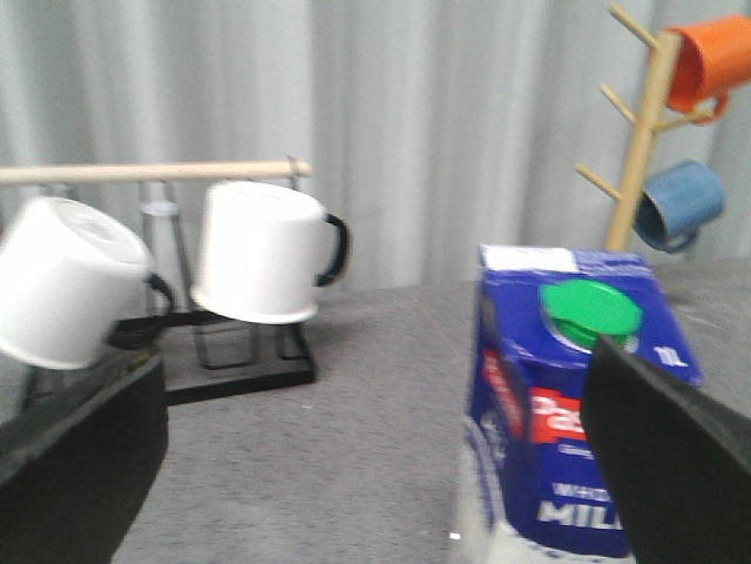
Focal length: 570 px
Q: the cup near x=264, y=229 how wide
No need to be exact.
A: 12 cm
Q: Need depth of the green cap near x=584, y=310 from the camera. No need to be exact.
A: 22 cm
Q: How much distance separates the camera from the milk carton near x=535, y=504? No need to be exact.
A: 22 cm
